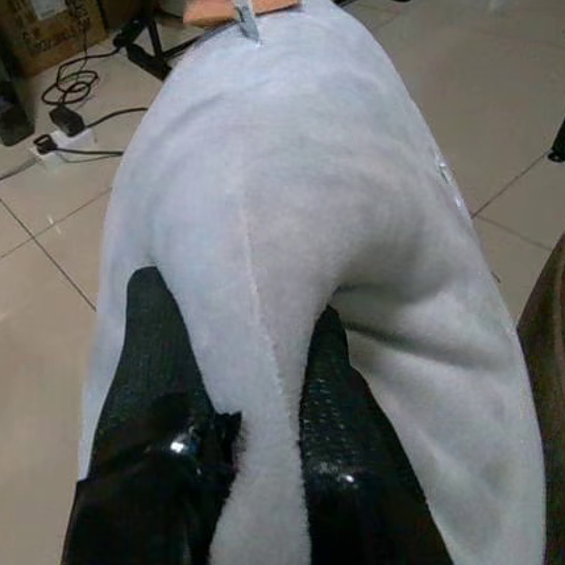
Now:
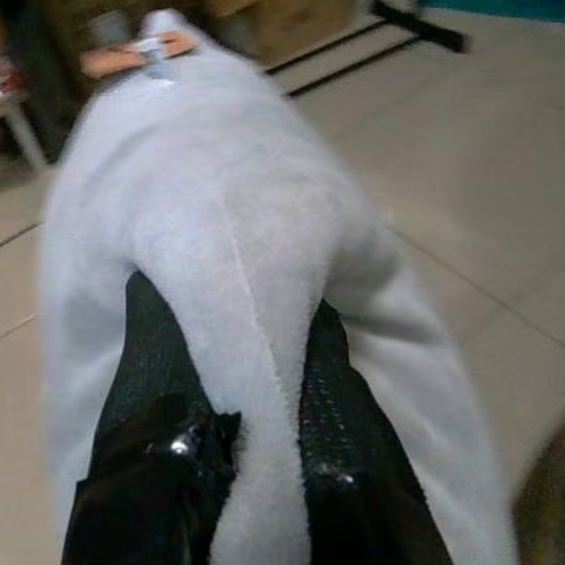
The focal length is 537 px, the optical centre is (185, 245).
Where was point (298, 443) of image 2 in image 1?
on the gripper
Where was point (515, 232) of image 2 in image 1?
[475, 147]
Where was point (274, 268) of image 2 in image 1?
moved
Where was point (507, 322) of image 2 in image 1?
[476, 231]
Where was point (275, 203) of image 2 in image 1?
moved
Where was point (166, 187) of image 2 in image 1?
moved
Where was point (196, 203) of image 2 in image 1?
moved
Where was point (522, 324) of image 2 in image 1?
[492, 232]
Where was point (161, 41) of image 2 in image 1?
moved
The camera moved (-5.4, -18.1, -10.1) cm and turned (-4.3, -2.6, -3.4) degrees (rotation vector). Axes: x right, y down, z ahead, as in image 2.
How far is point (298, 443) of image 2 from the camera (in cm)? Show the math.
In image 1: it moves with the camera, so can't triangulate
Estimated depth ≈ 5.6 cm
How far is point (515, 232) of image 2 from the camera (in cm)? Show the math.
In image 1: (475, 147)
Lens distortion: small
Without the rotation = (475, 147) rotated by (4.3, 2.6, 3.4) degrees = (519, 121)
Disparity in y = 121 − 232 = -111 px
Pixels from centre = 121 − 245 = -124 px
Depth = (focal length × move down − pixels from centre × move ahead) / disparity = (537 × (-18.1) − (-124) × (-10.1)) / (-111) = (-9719.7 − 1252.4) / (-111) = -10972.1 / (-111) = 98.8 cm
